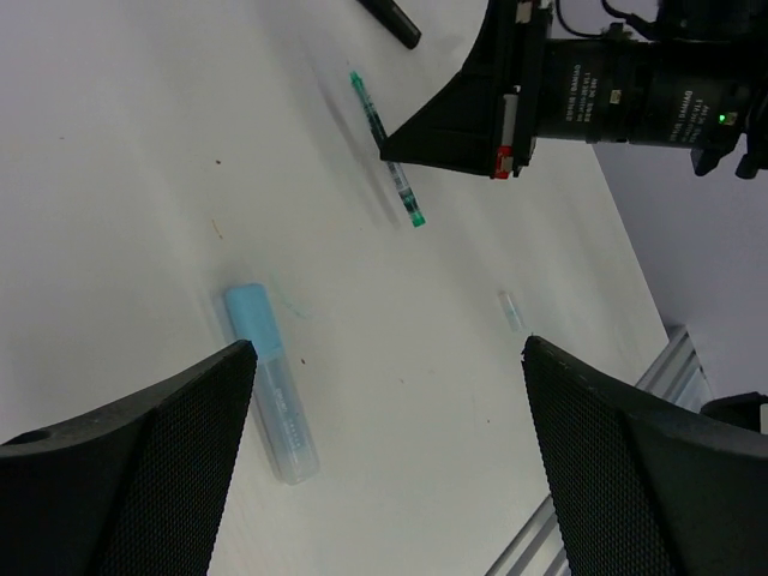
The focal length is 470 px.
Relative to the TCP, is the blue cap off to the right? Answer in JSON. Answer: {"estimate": false}
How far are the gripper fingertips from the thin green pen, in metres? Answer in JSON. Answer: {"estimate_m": 0.253}
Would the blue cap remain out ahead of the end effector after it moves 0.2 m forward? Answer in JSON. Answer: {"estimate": false}
